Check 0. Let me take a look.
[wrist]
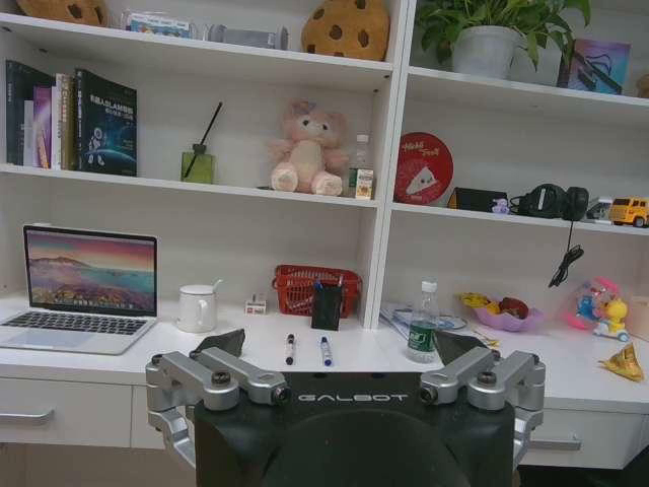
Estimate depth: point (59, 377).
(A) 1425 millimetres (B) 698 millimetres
(B)
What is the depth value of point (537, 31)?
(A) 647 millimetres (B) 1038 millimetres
(B)
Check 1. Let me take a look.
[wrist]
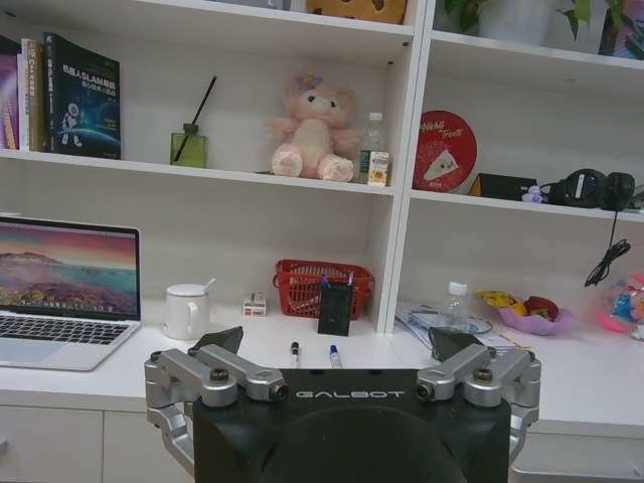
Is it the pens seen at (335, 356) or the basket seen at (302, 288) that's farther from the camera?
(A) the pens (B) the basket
(B)
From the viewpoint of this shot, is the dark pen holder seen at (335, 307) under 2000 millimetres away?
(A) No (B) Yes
(B)
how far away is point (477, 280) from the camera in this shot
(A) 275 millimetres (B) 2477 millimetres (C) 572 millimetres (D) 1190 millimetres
(D)
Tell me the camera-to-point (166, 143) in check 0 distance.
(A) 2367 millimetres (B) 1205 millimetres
(B)
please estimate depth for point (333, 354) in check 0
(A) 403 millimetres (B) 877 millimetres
(B)
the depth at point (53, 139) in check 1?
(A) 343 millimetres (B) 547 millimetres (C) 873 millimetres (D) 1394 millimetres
(C)
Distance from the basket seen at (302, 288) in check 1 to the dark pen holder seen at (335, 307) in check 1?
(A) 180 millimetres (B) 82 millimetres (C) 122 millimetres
(C)
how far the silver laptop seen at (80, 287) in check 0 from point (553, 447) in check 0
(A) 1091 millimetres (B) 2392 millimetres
(A)
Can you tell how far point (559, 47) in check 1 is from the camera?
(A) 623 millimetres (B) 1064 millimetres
(B)
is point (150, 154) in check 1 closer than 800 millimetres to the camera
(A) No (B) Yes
(A)
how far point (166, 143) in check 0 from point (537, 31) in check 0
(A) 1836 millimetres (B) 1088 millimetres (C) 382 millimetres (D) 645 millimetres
(B)
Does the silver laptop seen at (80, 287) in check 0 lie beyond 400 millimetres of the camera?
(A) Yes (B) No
(A)
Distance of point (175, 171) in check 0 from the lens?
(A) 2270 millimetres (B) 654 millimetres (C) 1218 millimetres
(C)
